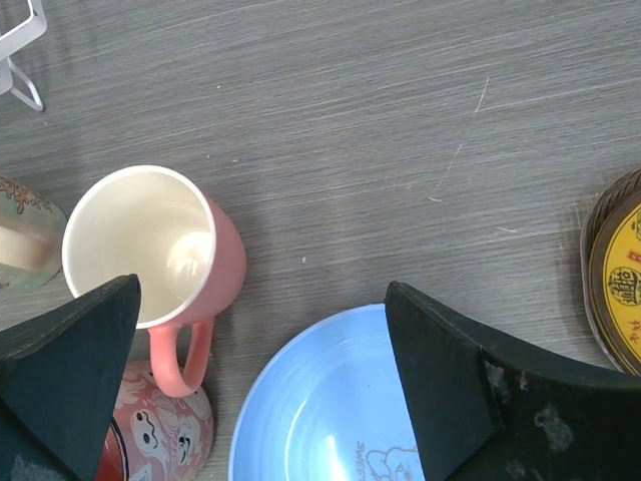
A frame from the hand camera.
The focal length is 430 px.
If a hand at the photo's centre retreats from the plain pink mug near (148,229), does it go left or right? right
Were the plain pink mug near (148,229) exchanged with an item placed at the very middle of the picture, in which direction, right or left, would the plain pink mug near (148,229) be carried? right
